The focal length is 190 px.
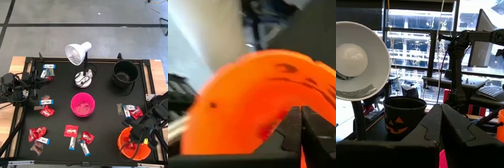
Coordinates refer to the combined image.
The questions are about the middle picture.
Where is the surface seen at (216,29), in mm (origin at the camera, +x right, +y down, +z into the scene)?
(-96, -154, 549)

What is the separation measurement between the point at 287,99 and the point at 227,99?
0.102 metres

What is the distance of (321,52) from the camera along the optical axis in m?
0.296

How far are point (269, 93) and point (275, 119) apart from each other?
48mm

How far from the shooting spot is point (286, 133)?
7.2 cm

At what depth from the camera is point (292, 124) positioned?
79 mm

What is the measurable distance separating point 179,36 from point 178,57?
151 mm

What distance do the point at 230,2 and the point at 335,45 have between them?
1.209 ft

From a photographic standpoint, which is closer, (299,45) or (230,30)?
(299,45)

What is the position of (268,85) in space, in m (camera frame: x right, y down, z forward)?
(0.024, 0.002, 0.266)

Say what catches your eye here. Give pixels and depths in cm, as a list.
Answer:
- orange bucket [269,92]: 27.7 cm

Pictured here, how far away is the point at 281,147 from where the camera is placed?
0.201 feet

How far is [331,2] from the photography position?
11.97 inches

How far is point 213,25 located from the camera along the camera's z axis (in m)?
0.550

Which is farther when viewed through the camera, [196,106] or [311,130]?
[196,106]

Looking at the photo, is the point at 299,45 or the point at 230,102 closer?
the point at 230,102

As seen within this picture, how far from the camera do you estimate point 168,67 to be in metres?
1.361

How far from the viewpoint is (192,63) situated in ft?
4.278
